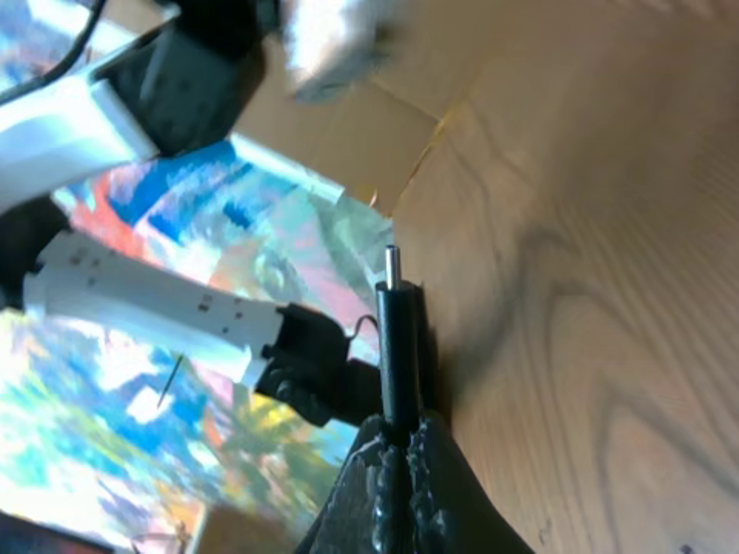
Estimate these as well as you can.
pixel column 581, row 507 distance from viewpoint: 27.7 cm
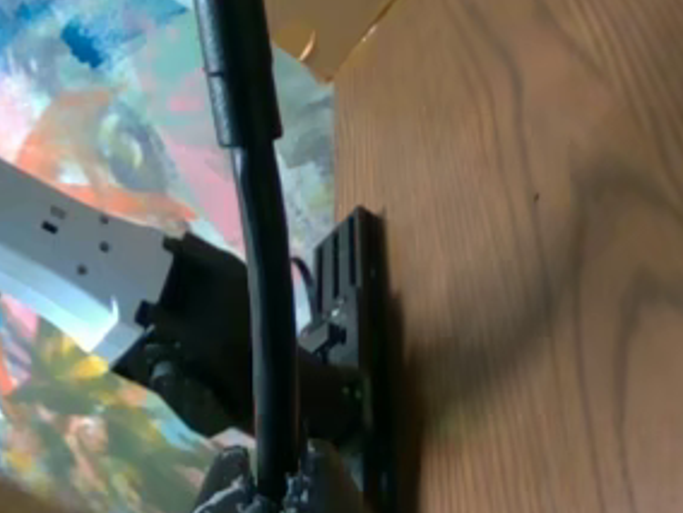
pixel column 13, row 316 distance from viewpoint: 124.4 cm
